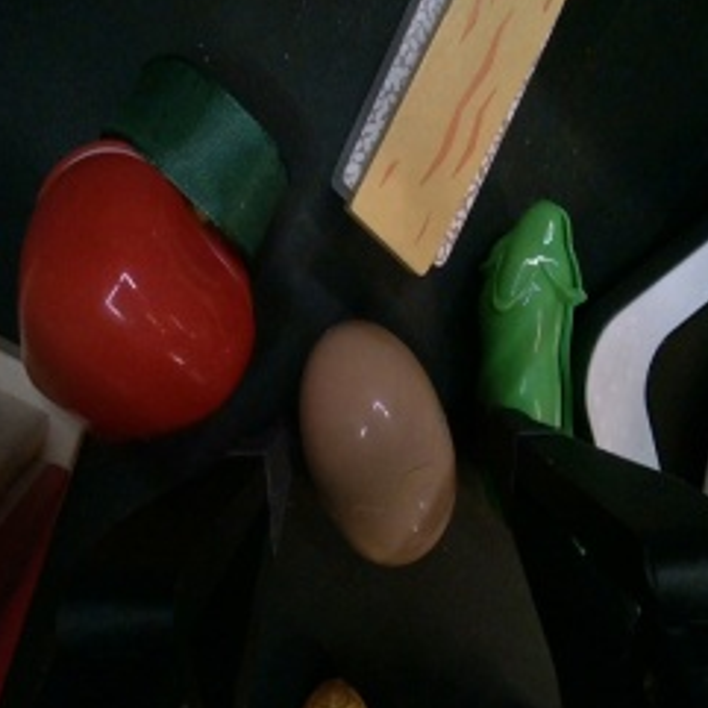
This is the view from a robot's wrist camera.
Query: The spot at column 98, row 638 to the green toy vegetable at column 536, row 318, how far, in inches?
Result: 5.0 inches
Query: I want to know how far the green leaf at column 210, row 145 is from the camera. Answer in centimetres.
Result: 11.5 centimetres
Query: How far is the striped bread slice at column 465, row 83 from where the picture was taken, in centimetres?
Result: 12.7 centimetres
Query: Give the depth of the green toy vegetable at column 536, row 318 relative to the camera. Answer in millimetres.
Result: 140 millimetres
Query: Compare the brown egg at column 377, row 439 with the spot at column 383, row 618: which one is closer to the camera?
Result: The brown egg at column 377, row 439
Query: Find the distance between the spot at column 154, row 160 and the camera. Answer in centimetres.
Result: 11.2 centimetres
